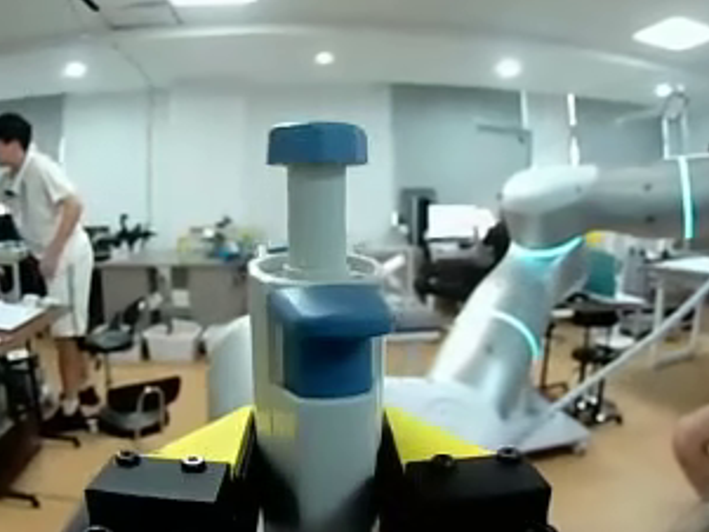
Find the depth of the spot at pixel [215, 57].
Looks like 411.6 cm.

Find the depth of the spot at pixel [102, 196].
Looks like 491.2 cm.

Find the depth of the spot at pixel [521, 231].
Looks like 62.7 cm.

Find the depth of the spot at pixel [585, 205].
Looks like 56.8 cm.

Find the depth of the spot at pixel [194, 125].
Looks like 493.5 cm.

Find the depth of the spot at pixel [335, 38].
Looks like 378.2 cm.

